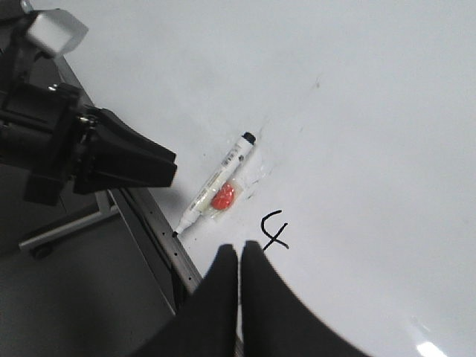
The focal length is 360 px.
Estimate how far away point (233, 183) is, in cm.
37.7
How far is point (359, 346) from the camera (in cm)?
27.6
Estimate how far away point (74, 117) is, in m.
0.264
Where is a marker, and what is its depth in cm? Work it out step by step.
Pixel: (243, 145)
Edge pixels: (175, 235), (252, 135)
Span in pixels = √((252 − 175)² + (235 − 135)²) = 126 px
Actual span ≈ 13.8 cm
Depth = focal length × actual span / span in pixels = 360 × 13.8 / 126 = 39.4 cm
